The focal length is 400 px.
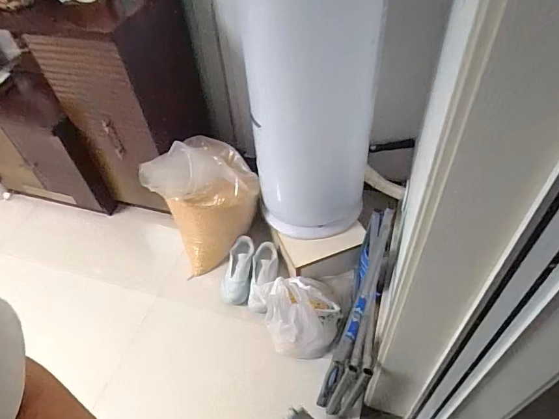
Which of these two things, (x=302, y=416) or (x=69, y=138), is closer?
(x=302, y=416)

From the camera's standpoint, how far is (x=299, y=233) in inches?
57.82

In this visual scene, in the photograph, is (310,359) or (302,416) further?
(310,359)

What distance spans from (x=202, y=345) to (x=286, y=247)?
46.6 cm

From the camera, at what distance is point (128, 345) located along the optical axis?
5.009ft

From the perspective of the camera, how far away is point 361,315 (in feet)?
3.279

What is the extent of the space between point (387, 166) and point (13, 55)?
1720mm

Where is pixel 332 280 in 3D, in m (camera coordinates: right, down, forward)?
(0.195, 0.264, 1.481)

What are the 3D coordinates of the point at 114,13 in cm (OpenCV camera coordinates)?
(-52.5, -62.5, 127.7)

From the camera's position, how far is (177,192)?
137.2 centimetres

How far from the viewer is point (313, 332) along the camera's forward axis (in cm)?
126.0

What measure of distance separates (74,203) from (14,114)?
0.435 meters

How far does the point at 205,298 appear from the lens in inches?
59.64

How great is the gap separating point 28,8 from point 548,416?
6.446 feet

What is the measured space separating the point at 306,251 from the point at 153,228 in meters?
0.728

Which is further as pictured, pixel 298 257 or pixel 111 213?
pixel 111 213

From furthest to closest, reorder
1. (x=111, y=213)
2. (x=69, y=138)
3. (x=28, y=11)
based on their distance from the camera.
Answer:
(x=111, y=213) → (x=69, y=138) → (x=28, y=11)

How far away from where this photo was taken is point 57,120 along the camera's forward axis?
1548 millimetres

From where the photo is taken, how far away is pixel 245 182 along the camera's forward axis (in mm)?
1402

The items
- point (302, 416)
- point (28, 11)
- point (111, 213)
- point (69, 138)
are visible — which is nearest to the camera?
point (302, 416)

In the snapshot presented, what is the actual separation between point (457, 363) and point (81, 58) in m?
1.354

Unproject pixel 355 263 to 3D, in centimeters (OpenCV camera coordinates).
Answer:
(27.7, 19.8, 145.6)

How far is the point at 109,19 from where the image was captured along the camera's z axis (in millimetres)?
1293
